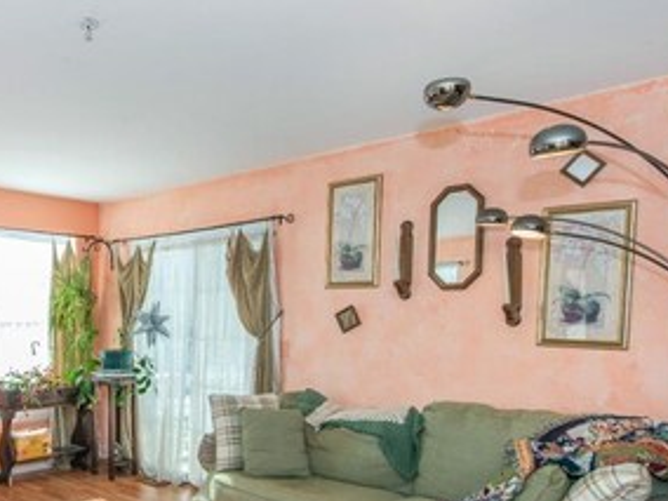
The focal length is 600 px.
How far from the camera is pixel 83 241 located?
17.8 ft

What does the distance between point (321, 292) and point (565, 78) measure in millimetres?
1834

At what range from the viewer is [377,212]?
3985 millimetres

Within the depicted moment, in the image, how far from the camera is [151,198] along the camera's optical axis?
5248 mm

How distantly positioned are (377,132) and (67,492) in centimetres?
351

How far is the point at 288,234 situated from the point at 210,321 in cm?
97

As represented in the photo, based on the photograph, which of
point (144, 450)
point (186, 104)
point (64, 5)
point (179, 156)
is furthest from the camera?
point (144, 450)

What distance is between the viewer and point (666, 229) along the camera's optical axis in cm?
321

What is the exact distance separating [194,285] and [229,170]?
99cm

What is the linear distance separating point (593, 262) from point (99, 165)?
10.2 ft

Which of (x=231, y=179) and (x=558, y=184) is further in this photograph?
(x=231, y=179)

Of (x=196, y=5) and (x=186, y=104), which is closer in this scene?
(x=196, y=5)

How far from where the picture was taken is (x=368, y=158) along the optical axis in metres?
4.06

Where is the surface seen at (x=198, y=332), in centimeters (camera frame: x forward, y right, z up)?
(471, -112, -67)

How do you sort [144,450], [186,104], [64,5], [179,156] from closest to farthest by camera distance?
1. [64,5]
2. [186,104]
3. [179,156]
4. [144,450]

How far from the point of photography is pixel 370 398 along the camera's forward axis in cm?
388

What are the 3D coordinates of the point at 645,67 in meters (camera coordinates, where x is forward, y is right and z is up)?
(3.14, 1.27, 0.78)

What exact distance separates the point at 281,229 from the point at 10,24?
257 centimetres

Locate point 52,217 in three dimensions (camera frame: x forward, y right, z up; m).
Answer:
(5.16, -2.64, 0.33)

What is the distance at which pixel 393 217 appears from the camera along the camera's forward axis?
3.94 m

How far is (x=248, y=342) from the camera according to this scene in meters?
4.42

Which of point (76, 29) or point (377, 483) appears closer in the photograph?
point (76, 29)

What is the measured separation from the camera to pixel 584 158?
3.40 metres
